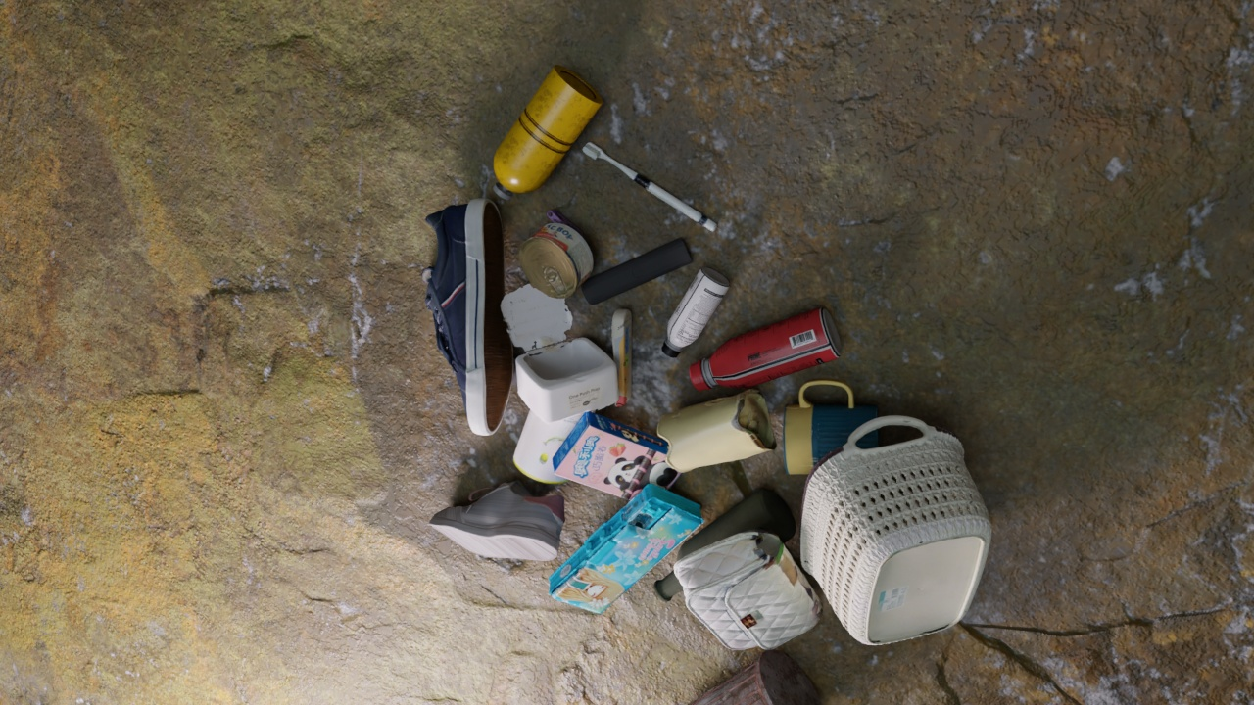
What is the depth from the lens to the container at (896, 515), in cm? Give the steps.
Edge pixels: (892, 414), (892, 643)
Physical size across the line of sight ≈ 25.1 cm
Size in pixels = 643 - 414 = 229 px
Focal length ≈ 900 px
Distance = focal length × physical size / size in pixels = 900 × 25.1 / 229 = 98.6 cm
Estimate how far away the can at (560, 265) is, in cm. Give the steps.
Edge pixels: (530, 284), (581, 234)
Physical size across the line of sight ≈ 8.7 cm
Size in pixels = √((581 - 530)² + (284 - 234)²) = 71 px
Distance = focal length × physical size / size in pixels = 900 × 8.7 / 71 = 110.3 cm
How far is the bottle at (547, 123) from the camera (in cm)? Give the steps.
Edge pixels: (582, 78), (499, 196)
Physical size across the line of sight ≈ 17.0 cm
Size in pixels = √((582 - 499)² + (196 - 78)²) = 144 px
Distance = focal length × physical size / size in pixels = 900 × 17.0 / 144 = 106.2 cm
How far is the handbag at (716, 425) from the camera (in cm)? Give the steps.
Edge pixels: (658, 435), (766, 405)
Physical size across the line of sight ≈ 13.5 cm
Size in pixels = √((766 - 658)² + (435 - 405)²) = 112 px
Distance = focal length × physical size / size in pixels = 900 × 13.5 / 112 = 108.5 cm
